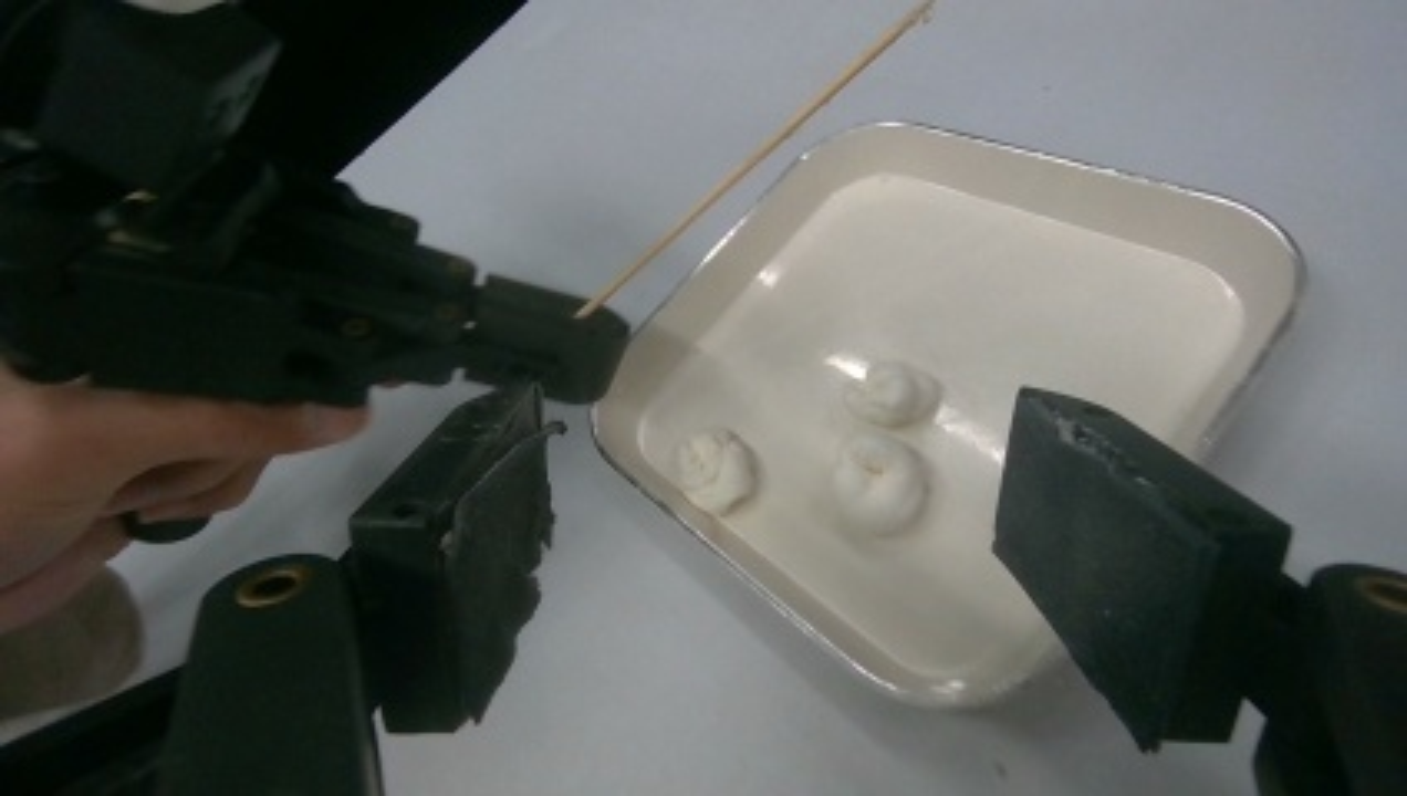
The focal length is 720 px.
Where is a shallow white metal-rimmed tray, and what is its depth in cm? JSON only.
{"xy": [950, 253], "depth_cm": 22.6}
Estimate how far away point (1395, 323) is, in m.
0.17
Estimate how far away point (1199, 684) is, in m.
0.07
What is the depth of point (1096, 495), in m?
0.08
